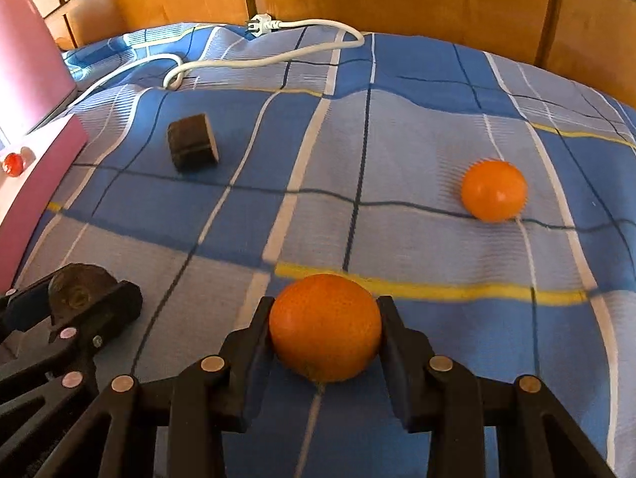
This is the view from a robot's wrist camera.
Compared to the large orange near (326,327), does the small orange near (494,190) lie to the left or the right in this wrist-camera image? Right
The small orange near (494,190) remains still. In the picture, must the large orange near (326,327) travel down or up to get to it? Up
Would a finger opening of 5 centimetres be wide enough for the large orange near (326,327)? Yes or no? Yes
